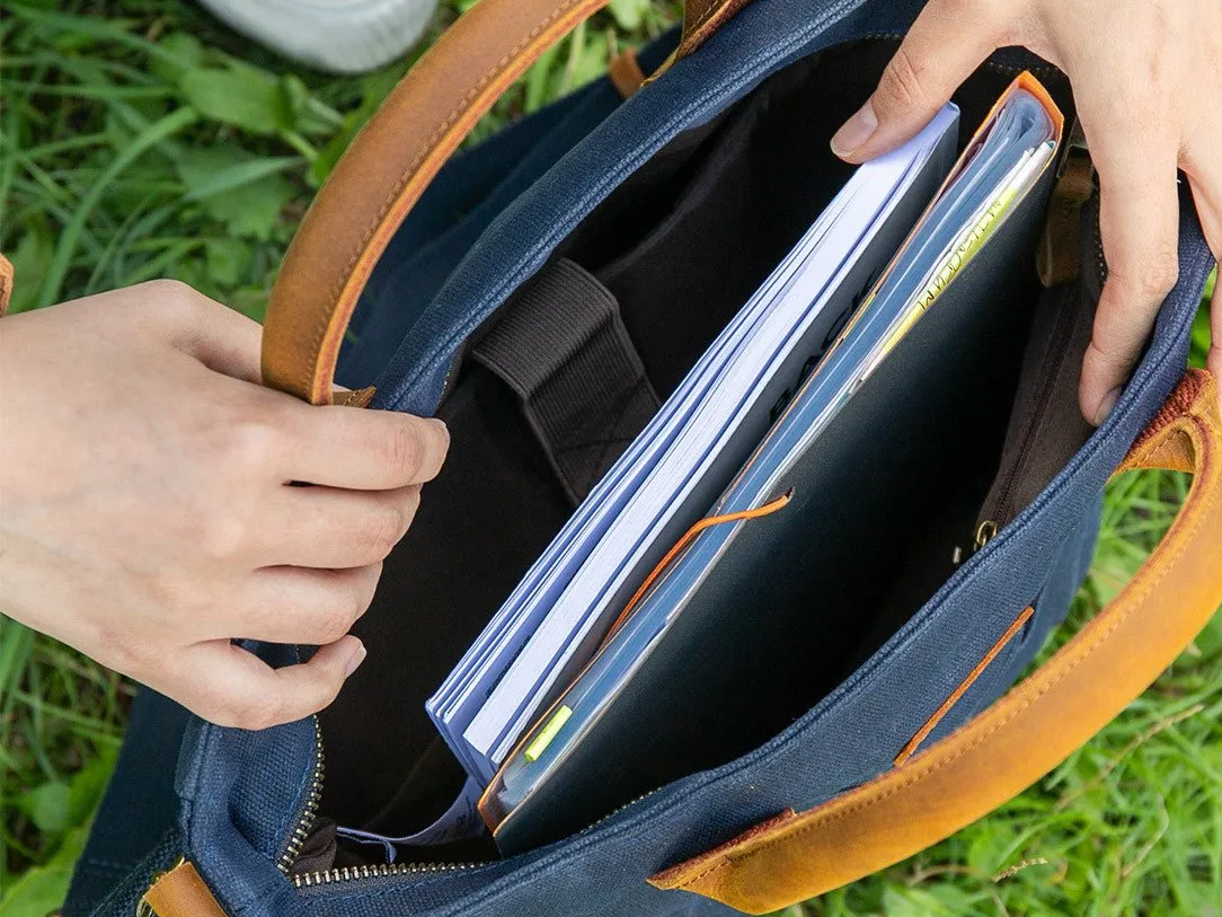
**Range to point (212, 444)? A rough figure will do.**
Around 52 cm.

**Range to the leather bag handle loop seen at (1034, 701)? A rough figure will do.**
Around 54 cm.

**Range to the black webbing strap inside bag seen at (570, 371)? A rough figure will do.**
Around 65 cm.

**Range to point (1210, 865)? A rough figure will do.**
Around 85 cm.

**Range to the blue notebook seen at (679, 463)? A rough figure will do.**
Around 58 cm.

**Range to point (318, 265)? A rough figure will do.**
Around 51 cm.

